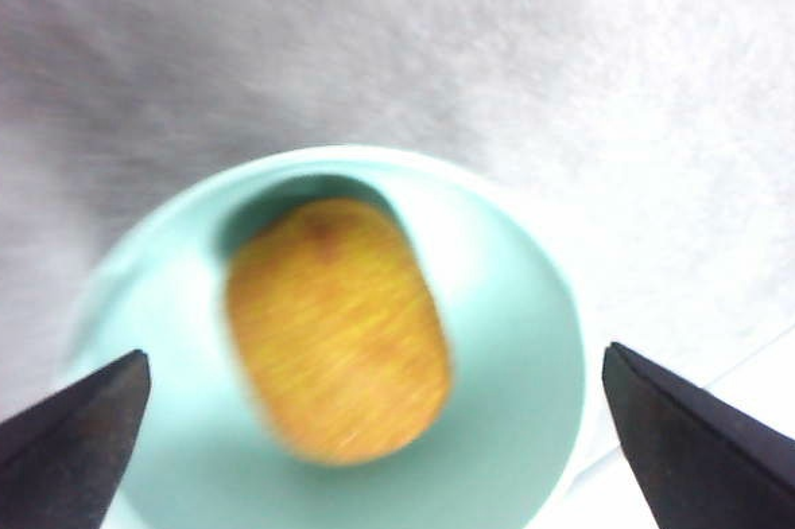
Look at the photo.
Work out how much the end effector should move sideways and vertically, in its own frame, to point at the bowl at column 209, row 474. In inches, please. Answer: 1.9 in left and 2.3 in down
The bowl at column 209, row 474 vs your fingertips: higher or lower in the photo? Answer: lower
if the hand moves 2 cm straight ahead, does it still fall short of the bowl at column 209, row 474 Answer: yes
